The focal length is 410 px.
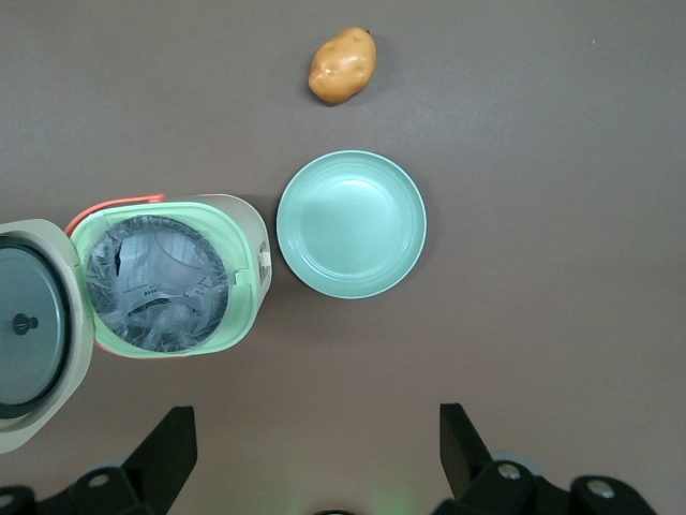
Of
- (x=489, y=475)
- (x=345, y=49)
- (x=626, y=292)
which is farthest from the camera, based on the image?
(x=626, y=292)

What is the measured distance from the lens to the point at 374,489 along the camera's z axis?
0.68 m

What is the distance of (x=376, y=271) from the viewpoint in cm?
57.9

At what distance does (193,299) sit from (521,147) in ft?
1.50

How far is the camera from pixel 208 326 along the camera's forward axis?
41.2 centimetres

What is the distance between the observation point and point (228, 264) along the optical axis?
40.4 cm

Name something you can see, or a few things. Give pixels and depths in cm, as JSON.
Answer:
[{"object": "dark inner pot", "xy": [162, 281], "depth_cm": 40.1}]

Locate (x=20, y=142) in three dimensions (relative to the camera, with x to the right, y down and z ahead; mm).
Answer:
(-437, -155, 546)

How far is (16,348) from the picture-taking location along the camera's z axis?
1.076 ft

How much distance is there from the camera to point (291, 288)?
0.60 metres

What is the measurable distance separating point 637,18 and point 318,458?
76.5cm

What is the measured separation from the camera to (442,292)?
600 mm

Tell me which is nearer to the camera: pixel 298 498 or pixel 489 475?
pixel 489 475

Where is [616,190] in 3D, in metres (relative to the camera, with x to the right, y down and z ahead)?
(0.374, -0.094, 0.569)

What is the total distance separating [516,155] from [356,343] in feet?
1.14

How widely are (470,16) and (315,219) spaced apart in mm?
325

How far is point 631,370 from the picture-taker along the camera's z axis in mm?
632

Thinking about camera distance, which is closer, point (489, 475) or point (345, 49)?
point (489, 475)
